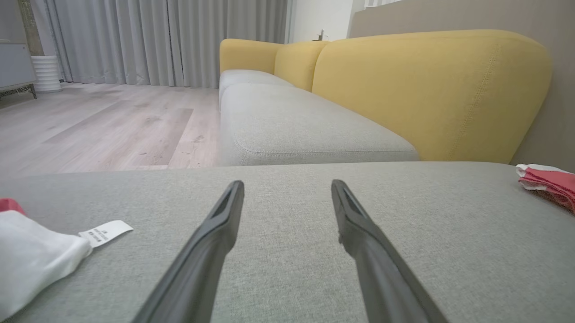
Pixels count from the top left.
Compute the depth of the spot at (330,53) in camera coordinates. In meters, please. 1.300 m
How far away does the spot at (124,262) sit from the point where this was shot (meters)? 0.164 m
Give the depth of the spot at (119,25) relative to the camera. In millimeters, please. 2668 mm
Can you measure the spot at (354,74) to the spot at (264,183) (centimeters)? 96.7 cm
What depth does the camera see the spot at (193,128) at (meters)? 1.602 m
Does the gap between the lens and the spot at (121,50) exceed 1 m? Yes
